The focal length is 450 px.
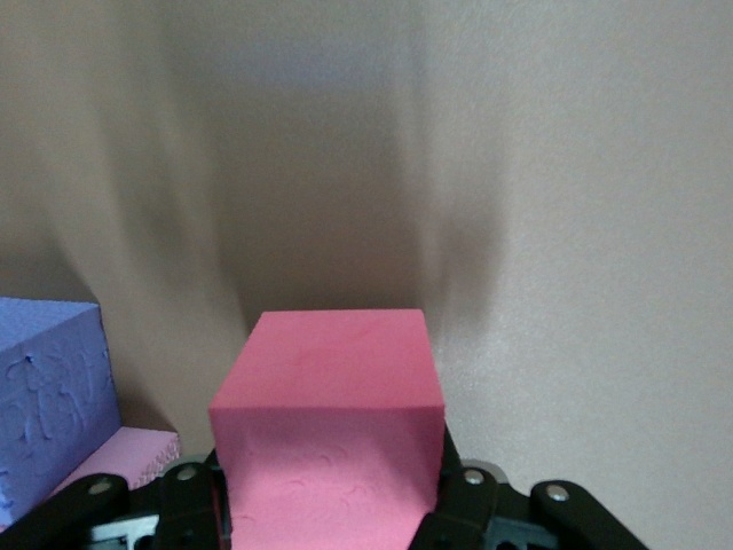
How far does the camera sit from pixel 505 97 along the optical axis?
0.486 feet

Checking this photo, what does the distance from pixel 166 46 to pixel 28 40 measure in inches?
2.03

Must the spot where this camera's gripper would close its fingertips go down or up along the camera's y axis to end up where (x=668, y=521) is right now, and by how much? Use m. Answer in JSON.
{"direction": "down", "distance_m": 0.041}

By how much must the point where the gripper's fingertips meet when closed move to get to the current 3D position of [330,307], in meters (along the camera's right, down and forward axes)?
(-0.005, -0.051, 0.012)

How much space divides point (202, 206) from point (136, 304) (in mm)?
53

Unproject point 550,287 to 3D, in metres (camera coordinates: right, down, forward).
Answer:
(0.067, 0.003, 0.165)

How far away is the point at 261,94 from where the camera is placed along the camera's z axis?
6.13 inches

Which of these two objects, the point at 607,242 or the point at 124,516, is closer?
the point at 124,516

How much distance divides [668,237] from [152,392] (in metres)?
0.217

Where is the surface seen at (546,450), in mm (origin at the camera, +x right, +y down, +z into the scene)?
(74, 72, 185)

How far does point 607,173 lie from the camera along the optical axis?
15.1 cm

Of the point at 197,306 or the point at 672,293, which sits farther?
the point at 197,306

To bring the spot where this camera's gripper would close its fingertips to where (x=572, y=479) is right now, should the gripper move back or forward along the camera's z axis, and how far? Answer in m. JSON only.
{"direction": "forward", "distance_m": 0.024}

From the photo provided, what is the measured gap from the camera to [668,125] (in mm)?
145

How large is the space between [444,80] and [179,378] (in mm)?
162

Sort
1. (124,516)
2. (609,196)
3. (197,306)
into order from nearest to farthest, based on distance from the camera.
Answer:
1. (124,516)
2. (609,196)
3. (197,306)

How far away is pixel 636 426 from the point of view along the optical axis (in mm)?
178

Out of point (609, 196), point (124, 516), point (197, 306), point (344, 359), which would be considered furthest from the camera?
point (197, 306)

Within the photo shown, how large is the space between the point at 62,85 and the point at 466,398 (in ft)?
0.641

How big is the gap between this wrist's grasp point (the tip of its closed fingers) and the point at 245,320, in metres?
0.064

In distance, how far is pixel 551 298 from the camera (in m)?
0.166

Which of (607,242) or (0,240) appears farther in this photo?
(0,240)

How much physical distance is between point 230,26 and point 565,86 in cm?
11.4

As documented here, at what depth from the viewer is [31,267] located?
186 millimetres

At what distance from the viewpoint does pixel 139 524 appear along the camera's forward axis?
10.3 centimetres

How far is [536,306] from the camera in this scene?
16.8 centimetres

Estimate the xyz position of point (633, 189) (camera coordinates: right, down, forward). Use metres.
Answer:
(0.091, -0.031, 0.152)
